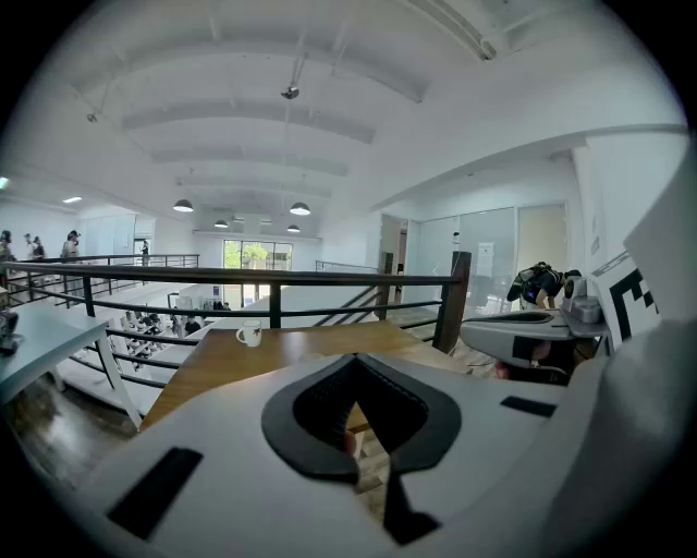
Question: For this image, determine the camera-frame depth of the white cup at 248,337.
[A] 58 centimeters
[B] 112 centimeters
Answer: A

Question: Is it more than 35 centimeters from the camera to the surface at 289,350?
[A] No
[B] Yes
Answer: B

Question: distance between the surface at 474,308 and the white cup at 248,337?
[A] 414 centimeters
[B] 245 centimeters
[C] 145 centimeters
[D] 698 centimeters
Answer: A

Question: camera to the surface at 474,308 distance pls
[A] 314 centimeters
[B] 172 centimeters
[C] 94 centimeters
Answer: A

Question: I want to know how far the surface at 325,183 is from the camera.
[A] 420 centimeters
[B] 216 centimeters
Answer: A

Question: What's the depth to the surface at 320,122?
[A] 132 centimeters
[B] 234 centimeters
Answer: B

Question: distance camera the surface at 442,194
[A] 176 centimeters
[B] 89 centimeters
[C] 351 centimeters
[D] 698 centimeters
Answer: C

